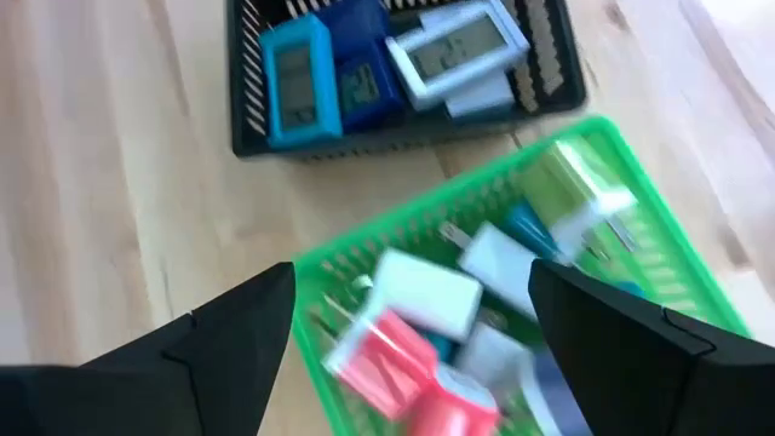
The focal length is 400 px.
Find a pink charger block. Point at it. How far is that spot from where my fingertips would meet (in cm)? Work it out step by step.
Where the fingertips would meet: pixel (424, 283), depth ≈ 10.9 cm
Pink charger block: pixel (383, 359), depth ≈ 14.3 cm
Forward = object depth - fingertip depth = 14.3 - 10.9 = 3.4 cm
Right of the fingertips ≈ -1.2 cm
Down from the fingertips ≈ 3.4 cm
Distance = sqrt(forward^2 + right^2 + down^2) = sqrt(3.4^2 + (-1.2)^2 + 3.4^2) = 5.0 cm
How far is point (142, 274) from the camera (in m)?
0.223
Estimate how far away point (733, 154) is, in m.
0.209
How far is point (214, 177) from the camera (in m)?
0.231
